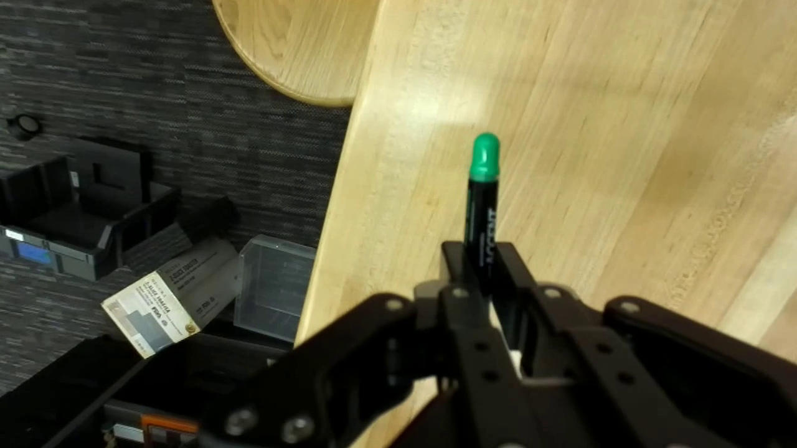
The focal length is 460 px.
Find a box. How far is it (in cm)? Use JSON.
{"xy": [167, 305], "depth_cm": 123.6}
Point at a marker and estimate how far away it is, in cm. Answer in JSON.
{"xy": [482, 179], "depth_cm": 15.5}
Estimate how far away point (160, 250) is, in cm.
125.1
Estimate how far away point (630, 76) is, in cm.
25.4
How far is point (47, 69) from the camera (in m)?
1.45
